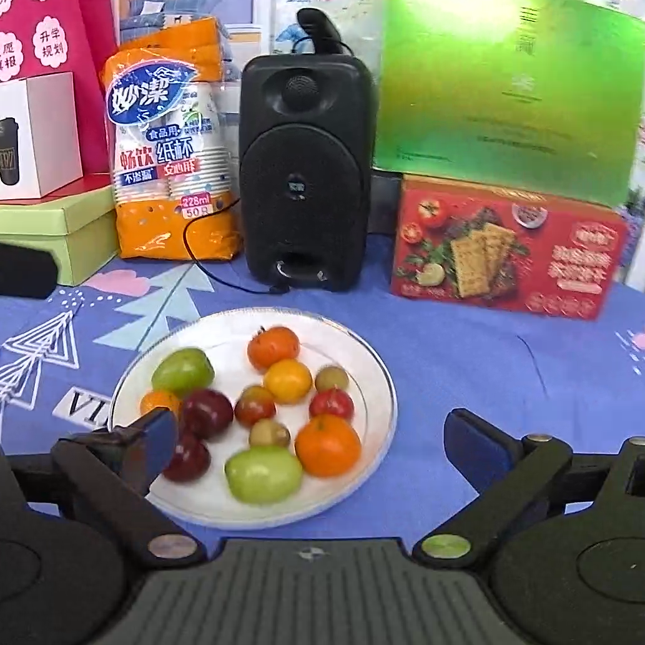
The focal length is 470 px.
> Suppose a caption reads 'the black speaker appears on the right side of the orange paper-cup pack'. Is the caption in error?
No.
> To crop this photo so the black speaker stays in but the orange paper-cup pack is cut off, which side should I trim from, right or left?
Left.
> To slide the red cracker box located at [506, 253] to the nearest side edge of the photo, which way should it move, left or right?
Right.
